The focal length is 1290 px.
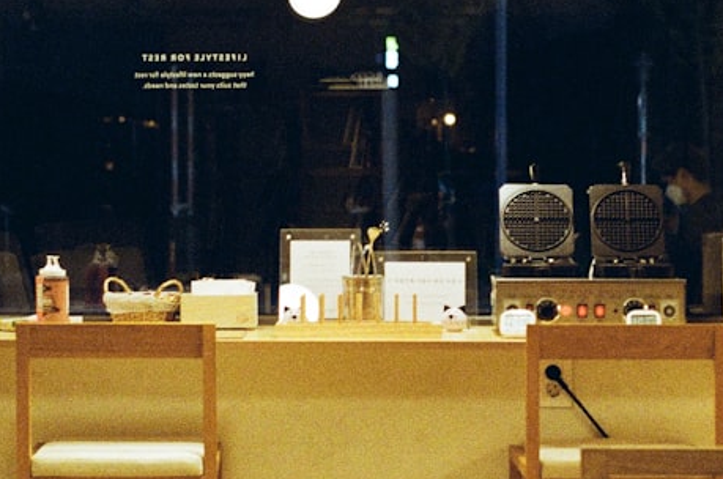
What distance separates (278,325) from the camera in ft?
12.5

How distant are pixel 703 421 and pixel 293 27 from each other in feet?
5.54

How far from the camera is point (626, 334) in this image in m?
3.04

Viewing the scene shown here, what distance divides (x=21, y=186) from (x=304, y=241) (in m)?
0.93

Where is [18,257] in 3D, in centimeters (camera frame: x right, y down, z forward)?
(-108, 6, 404)

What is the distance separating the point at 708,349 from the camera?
309 cm

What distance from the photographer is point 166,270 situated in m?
4.06

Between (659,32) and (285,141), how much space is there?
1.19 meters

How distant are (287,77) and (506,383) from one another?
3.80 ft

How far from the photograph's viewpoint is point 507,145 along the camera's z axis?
4028mm

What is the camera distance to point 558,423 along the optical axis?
3.71 m

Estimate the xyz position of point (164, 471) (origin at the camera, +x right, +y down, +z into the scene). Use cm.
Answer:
(-49, 58, 321)

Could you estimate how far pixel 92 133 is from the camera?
4022 millimetres

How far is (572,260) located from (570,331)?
2.75 feet

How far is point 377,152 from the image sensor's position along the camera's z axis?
4022 millimetres

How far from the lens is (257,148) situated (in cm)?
401

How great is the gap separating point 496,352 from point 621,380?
394mm

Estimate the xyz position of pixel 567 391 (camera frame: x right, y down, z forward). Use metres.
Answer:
(0.58, 0.43, 3.70)
